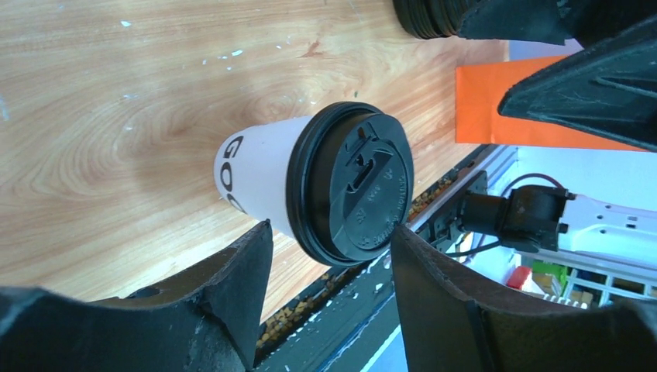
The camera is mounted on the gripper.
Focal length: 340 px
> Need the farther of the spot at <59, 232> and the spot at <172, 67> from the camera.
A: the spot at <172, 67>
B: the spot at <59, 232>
A
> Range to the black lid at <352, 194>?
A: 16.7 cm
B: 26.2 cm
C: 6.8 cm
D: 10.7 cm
A
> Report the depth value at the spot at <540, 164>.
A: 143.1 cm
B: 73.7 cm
B
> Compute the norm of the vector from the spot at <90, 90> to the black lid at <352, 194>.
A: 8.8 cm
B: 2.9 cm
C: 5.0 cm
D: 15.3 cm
D
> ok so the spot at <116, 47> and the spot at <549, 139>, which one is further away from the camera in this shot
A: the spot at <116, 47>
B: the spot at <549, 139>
B
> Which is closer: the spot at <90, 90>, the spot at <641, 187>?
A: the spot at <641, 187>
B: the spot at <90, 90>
B
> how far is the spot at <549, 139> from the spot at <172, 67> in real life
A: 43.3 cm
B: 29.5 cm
A
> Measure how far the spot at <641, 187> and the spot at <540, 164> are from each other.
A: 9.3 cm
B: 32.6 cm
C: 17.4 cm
C
